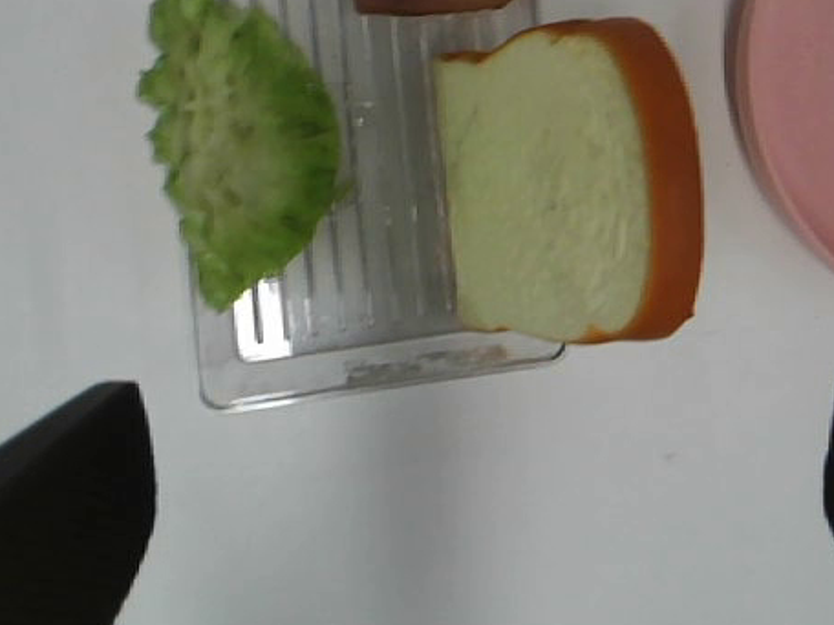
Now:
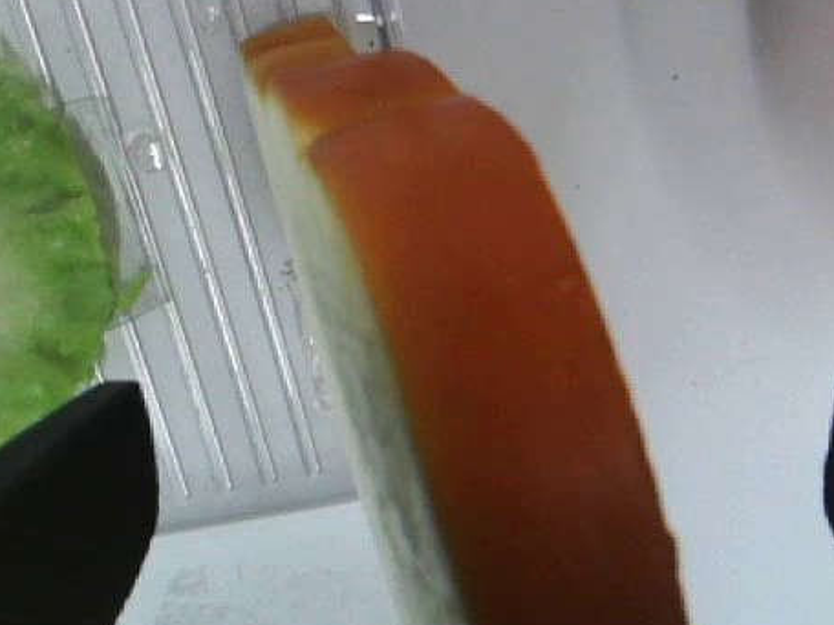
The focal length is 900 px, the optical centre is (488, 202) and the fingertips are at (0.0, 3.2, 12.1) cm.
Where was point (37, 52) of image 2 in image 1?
[315, 56]
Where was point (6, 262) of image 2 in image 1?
[281, 163]
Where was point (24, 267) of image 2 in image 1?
[290, 168]
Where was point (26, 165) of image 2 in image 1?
[304, 110]
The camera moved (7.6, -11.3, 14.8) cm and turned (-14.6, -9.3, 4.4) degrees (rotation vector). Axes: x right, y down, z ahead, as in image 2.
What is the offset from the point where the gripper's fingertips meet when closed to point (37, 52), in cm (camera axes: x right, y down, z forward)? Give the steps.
Match in image 1: (315, 56)
Lens distortion: small
Corrected for the turn = (315, 56) rotated by (14.6, 9.3, -4.4) degrees = (436, -181)
Disparity in x = 436 - 37 = 399 px
Pixels from centre = 436 - 488 = -52 px
Depth = (focal length · move right - pixels from centre · move ahead) / disparity = (900 · 7.6 - (-52) · 14.8) / 399 = (6840 - (-769.6)) / 399 = 7609.6 / 399 = 19.1 cm
Right of the camera = (x - centre x) · depth / focal length = (37 - 488) · 19.1 / 900 = -9.6 cm
Down from the camera = (y - centre y) · depth / focal length = (52 - 202) · 19.1 / 900 = -3.2 cm
From the fingertips = (right, down, depth) - fingertips = (-9.6, -3.2, 19.1) - (0.0, 3.2, 12.1) = (-9.6, -6.4, 7.0) cm
Would the fingertips close on that exact spot? no
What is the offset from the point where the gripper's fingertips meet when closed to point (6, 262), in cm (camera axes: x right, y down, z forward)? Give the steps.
Match in image 1: (281, 163)
Lens distortion: small
Corrected for the turn = (281, 163) rotated by (14.6, 9.3, -4.4) degrees = (414, -60)
Disparity in x = 414 - 6 = 408 px
Pixels from centre = 414 - 488 = -74 px
Depth = (focal length · move right - pixels from centre · move ahead) / disparity = (900 · 7.6 - (-74) · 14.8) / 408 = (6840 - (-1095.2)) / 408 = 7935.2 / 408 = 19.4 cm
Right of the camera = (x - centre x) · depth / focal length = (6 - 488) · 19.4 / 900 = -10.4 cm
Down from the camera = (y - centre y) · depth / focal length = (262 - 202) · 19.4 / 900 = 1.3 cm
From the fingertips = (right, down, depth) - fingertips = (-10.4, 1.3, 19.4) - (0.0, 3.2, 12.1) = (-10.4, -1.9, 7.3) cm
Would the fingertips close on that exact spot? no
